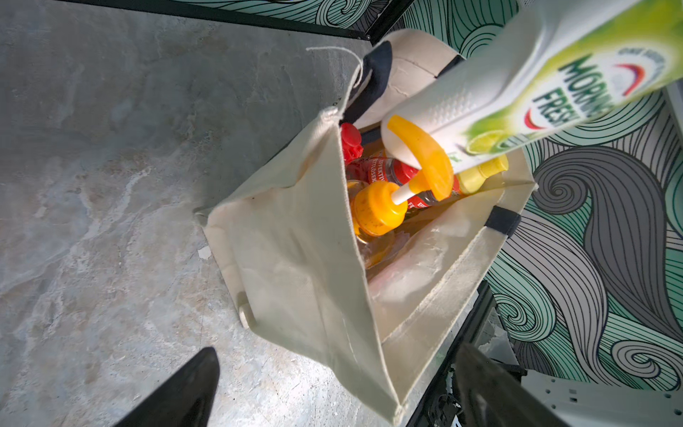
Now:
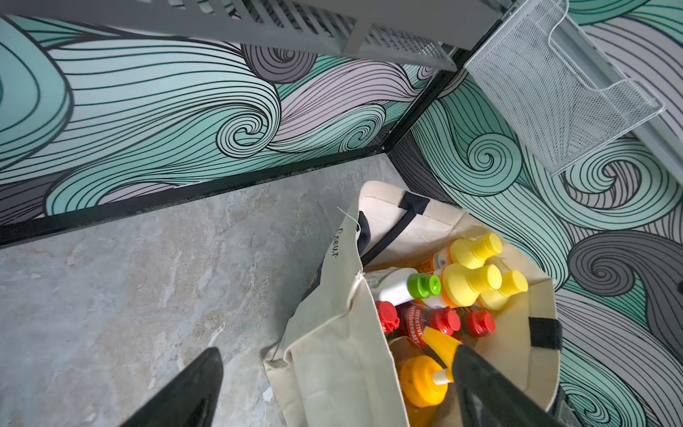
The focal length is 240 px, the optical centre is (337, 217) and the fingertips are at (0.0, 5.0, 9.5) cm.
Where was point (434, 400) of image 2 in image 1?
[391, 222]
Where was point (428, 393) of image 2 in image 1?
[385, 213]
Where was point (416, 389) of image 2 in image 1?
[370, 209]
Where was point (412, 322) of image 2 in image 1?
[373, 169]
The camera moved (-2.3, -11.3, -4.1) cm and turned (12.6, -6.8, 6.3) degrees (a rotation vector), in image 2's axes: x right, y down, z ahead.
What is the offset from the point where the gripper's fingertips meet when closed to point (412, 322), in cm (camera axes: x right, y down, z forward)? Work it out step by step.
Same point in image 1: (373, 169)
Lens distortion: small, but non-square pixels can throw off triangulation
Estimated depth: about 29.3 cm
Right of the camera: about 9.2 cm
Down from the camera: about 12.0 cm
From the fingertips = (right, down, depth) - fingertips = (9.2, 12.0, 29.3) - (0.0, 5.0, 9.5) = (9.2, 7.0, 19.8) cm
Would closing now pinch that exact spot? no
